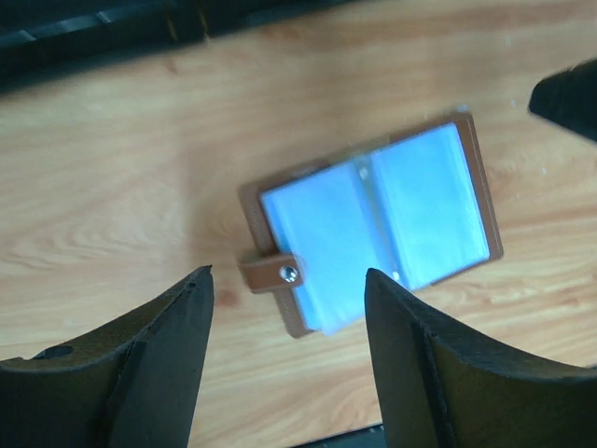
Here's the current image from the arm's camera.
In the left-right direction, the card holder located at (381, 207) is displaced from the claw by 2 inches right.
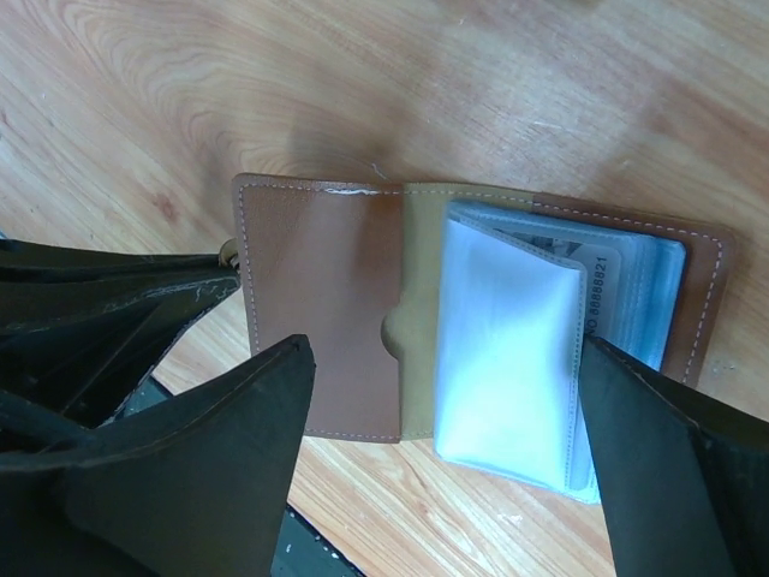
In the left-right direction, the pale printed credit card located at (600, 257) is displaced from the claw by 2 inches right.
